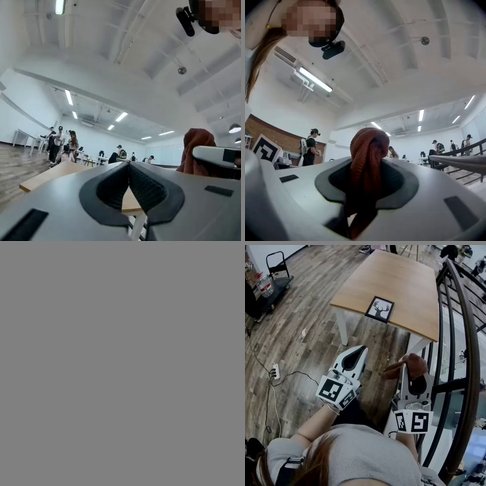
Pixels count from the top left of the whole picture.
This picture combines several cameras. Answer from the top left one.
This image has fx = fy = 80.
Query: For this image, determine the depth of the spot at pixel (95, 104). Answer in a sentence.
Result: The z-distance from the camera to the spot at pixel (95, 104) is 4930 mm.
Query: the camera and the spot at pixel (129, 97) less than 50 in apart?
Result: no
